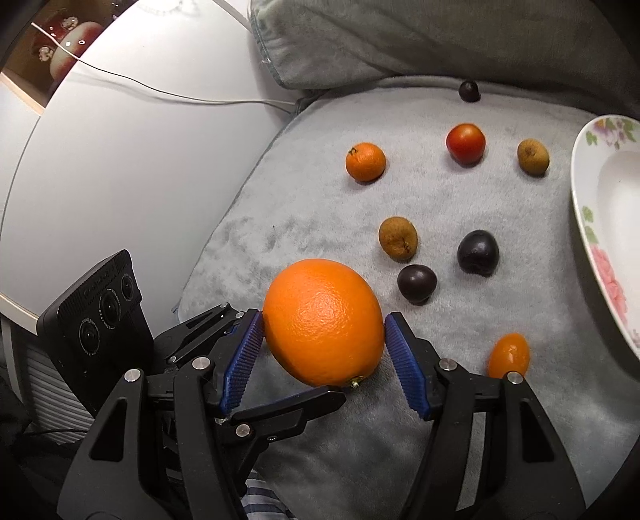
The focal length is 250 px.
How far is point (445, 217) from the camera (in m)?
0.159
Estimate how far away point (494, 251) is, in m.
0.115
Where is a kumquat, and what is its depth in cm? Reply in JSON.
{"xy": [509, 355], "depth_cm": 8.6}
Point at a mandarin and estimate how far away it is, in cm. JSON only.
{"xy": [365, 161], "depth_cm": 20.2}
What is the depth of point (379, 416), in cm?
12.4
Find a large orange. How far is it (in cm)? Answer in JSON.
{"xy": [324, 328], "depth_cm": 10.9}
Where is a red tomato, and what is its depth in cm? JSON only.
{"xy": [465, 143], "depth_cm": 14.7}
